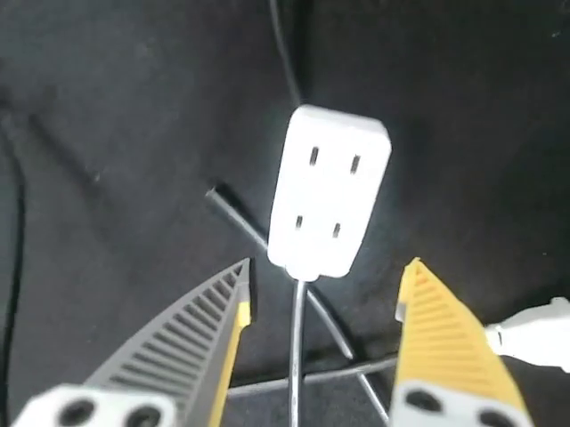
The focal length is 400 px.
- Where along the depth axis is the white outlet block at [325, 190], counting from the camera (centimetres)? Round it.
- That's 12 cm.
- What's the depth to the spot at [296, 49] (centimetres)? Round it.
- 13 cm, roughly.
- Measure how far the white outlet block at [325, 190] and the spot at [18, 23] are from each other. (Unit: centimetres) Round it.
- Approximately 12 cm.
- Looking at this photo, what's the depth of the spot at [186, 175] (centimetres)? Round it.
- That's 15 cm.
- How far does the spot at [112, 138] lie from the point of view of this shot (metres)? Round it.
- About 0.15 m from the camera.
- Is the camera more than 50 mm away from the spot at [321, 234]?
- yes
